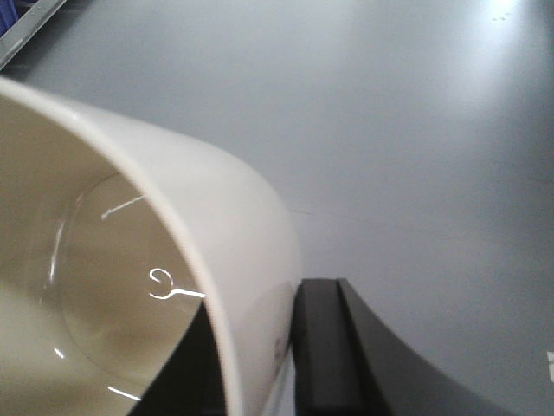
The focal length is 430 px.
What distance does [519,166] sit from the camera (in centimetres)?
135.9

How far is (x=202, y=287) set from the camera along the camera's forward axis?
2.86 inches

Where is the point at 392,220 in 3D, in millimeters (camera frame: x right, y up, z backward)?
(334, -85, -1279)

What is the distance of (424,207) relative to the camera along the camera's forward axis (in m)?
1.297

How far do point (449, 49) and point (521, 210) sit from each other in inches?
32.44

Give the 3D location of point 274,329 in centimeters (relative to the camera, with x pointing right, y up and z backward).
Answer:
(-0.1, -3.0, -9.4)

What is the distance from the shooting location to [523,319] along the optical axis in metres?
1.060

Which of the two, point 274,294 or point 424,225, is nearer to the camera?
point 274,294

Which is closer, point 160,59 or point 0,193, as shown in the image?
point 0,193

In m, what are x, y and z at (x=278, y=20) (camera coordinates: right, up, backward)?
(-0.006, 0.820, -2.083)

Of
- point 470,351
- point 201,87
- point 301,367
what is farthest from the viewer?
point 201,87

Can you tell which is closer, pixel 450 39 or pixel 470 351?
pixel 470 351

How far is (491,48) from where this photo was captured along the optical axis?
176.0cm

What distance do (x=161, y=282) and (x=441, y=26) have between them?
202.8 centimetres

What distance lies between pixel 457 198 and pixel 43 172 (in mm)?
1314

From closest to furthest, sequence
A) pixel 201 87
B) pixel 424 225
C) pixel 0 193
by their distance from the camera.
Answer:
1. pixel 0 193
2. pixel 424 225
3. pixel 201 87

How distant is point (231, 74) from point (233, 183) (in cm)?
182.2

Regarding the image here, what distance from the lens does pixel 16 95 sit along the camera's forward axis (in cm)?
9.5

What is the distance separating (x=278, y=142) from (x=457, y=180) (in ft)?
1.987

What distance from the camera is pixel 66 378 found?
15.2 cm

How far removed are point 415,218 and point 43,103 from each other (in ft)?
4.165

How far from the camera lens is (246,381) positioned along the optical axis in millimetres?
78

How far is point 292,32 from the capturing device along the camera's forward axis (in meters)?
2.002
